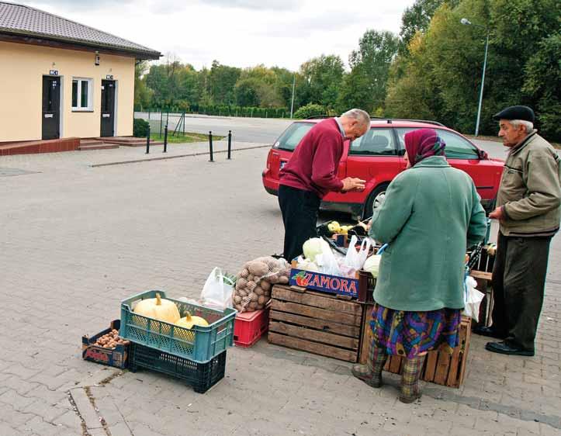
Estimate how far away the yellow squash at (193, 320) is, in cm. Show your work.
Endpoints: (175, 324), (208, 324)
Actual span ≈ 24.7 cm
Span in the image = 208 - 175 = 33 px
Focal length ≈ 600 px
Depth = focal length * actual span / span in the image = 600 * 24.7 / 33 = 449.1 cm
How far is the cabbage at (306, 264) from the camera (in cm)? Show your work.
Endpoints: (294, 261), (318, 267)
Actual span ≈ 20.9 cm
Span in the image = sqrt((318 - 294)^2 + (267 - 261)^2) = 25 px
Depth = focal length * actual span / span in the image = 600 * 20.9 / 25 = 501.6 cm
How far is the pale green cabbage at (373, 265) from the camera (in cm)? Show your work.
Endpoints: (377, 254), (373, 278)
Actual span ≈ 18.9 cm
Span in the image = sqrt((377 - 373)^2 + (278 - 254)^2) = 24 px
Depth = focal length * actual span / span in the image = 600 * 18.9 / 24 = 472.5 cm
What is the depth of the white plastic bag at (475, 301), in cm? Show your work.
Endpoints: (473, 277), (471, 319)
Actual span ≈ 32.5 cm
Span in the image = sqrt((473 - 471)^2 + (319 - 277)^2) = 42 px
Depth = focal length * actual span / span in the image = 600 * 32.5 / 42 = 464.3 cm
